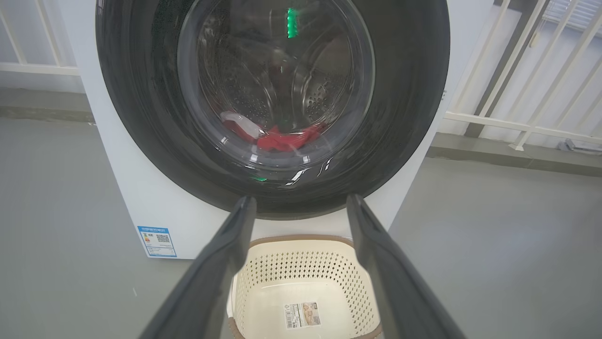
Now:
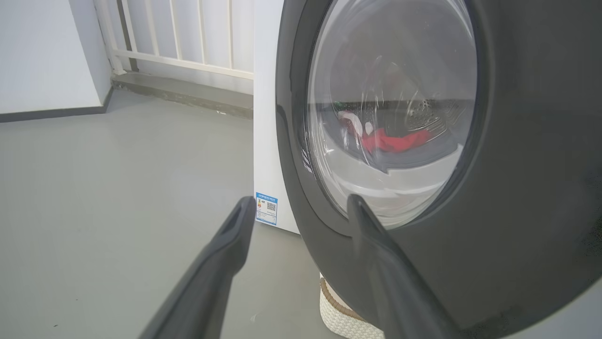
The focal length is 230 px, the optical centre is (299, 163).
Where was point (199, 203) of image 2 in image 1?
[69, 252]
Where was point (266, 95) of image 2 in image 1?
[109, 108]
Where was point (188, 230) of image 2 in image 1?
[56, 294]
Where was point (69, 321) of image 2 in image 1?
out of view
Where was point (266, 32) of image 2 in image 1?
[84, 25]
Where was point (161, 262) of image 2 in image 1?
out of view
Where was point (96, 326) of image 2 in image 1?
out of view
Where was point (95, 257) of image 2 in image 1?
out of view
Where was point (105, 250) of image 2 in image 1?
out of view
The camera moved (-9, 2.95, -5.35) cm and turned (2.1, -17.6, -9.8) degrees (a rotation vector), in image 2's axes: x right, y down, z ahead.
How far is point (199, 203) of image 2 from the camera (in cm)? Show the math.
Same point in image 1: (69, 252)
Lens distortion: too large to triangulate
Depth by eye ≈ 74.3 cm
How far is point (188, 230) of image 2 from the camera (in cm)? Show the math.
Same point in image 1: (56, 294)
Lens distortion: too large to triangulate
Depth by eye ≈ 65.1 cm
